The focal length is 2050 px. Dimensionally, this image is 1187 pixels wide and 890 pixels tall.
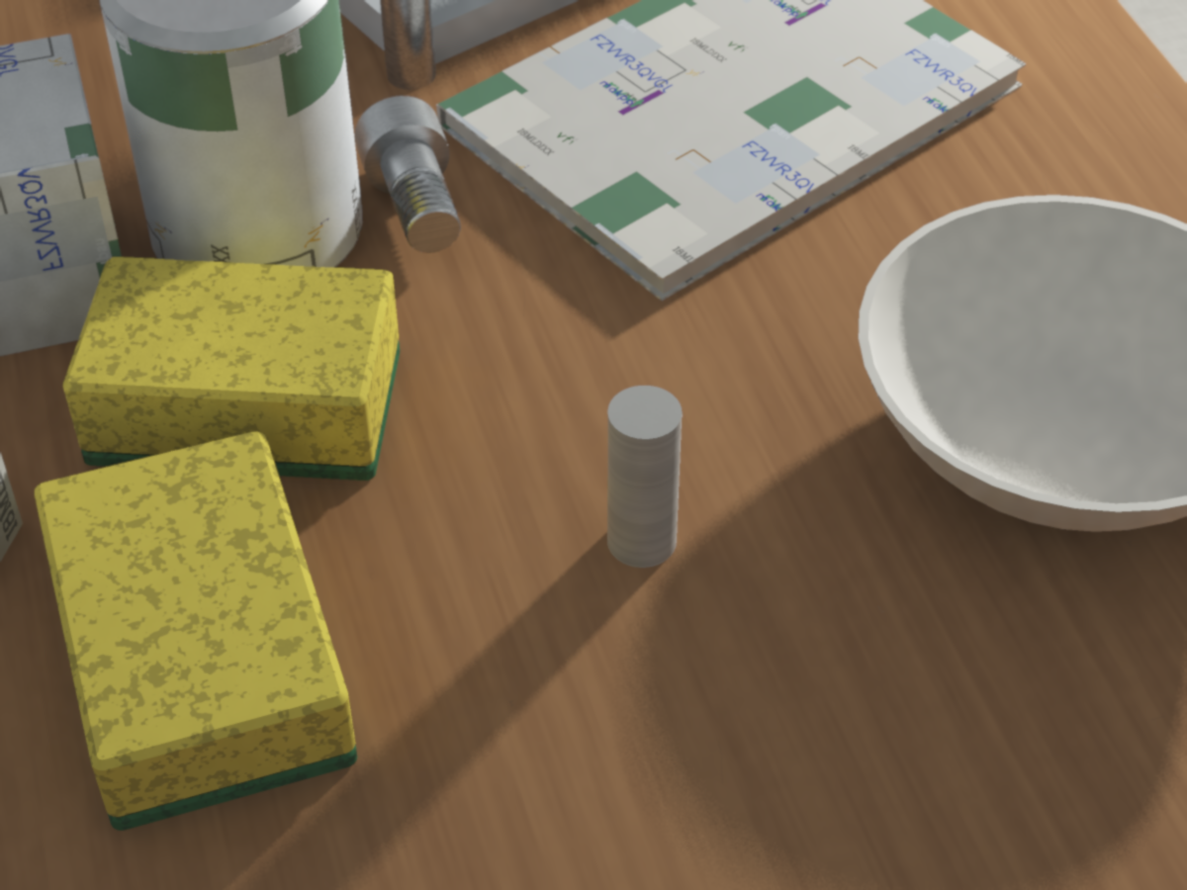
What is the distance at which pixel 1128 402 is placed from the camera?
66.3 centimetres

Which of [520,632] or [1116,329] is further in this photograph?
[1116,329]

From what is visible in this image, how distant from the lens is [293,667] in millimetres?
557

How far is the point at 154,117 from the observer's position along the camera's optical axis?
649 millimetres

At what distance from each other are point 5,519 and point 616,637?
0.188 metres

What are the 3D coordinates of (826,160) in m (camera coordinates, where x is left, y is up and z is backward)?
(-0.083, 0.102, -0.736)

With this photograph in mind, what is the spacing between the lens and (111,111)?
773mm

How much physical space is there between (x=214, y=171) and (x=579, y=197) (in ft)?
0.438

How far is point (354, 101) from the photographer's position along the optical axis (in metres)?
0.777

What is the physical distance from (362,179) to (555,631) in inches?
8.61

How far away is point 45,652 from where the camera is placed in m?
0.601

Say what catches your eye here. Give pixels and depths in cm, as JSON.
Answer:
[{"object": "bowl", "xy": [1041, 357], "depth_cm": 67.7}, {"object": "cylinder", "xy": [643, 475], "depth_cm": 59.1}]

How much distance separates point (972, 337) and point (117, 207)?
0.305 m

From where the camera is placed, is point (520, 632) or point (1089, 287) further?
point (1089, 287)

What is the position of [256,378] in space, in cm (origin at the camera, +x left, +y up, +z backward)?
(10.3, 2.0, -62.6)

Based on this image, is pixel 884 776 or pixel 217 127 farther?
pixel 217 127

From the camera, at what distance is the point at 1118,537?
630mm

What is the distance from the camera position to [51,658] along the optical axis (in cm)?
59.9
